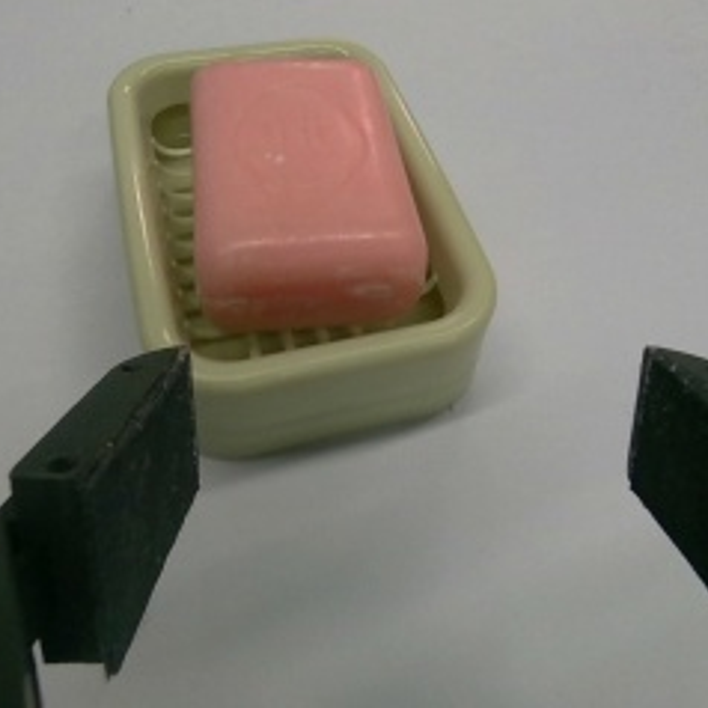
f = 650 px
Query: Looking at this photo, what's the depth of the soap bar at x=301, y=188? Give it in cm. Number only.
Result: 14.8
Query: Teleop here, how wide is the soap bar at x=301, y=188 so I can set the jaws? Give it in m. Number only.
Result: 0.051
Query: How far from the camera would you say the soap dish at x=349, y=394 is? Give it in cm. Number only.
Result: 14.8
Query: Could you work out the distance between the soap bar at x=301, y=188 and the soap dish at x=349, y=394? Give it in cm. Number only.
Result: 4.8
